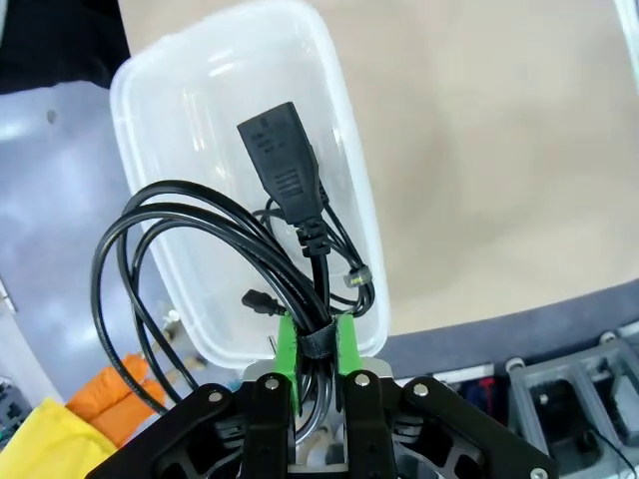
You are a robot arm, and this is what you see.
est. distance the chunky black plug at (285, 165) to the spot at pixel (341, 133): 154mm
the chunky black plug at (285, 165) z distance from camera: 132mm
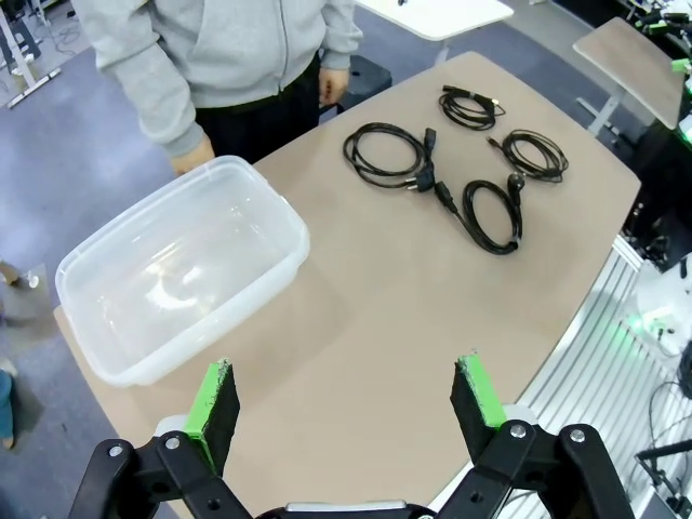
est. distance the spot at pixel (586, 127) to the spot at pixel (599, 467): 2780mm
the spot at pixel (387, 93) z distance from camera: 823mm
